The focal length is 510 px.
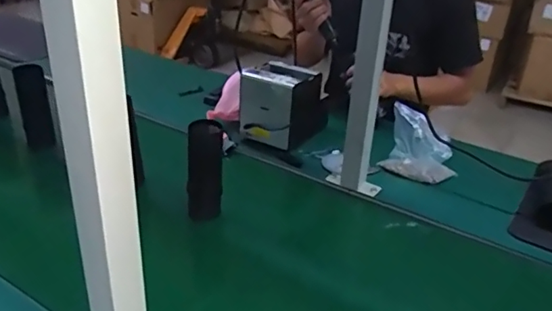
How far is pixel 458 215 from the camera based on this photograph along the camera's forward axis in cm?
92.8

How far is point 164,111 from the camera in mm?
1366

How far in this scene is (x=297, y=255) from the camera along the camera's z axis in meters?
0.951

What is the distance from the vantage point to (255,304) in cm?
83.1

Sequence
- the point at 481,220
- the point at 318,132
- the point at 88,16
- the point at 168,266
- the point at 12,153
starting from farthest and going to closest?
the point at 12,153 > the point at 318,132 > the point at 481,220 > the point at 168,266 > the point at 88,16

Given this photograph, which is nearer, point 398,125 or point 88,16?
point 88,16

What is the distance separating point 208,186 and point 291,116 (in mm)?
282

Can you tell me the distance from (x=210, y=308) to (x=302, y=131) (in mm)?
456

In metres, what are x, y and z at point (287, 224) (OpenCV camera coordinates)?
(0.023, 0.140, 1.042)

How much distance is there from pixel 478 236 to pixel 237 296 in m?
0.425

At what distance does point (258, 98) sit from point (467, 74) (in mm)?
611

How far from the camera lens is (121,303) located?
505 millimetres

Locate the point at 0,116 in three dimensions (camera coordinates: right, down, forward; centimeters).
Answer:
(-63.2, -8.9, 117.5)

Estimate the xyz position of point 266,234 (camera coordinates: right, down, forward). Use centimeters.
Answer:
(-1.7, 15.0, 96.3)

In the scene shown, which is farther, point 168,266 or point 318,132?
point 318,132

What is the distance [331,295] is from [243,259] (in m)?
0.160

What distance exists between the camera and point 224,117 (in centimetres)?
115.8

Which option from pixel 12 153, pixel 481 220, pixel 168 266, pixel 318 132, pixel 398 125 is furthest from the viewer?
pixel 12 153

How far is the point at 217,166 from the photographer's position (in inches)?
33.14

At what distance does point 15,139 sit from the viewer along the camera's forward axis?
1.261m

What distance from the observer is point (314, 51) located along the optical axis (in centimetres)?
146.3

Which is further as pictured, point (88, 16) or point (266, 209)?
point (266, 209)

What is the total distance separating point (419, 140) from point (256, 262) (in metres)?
0.417
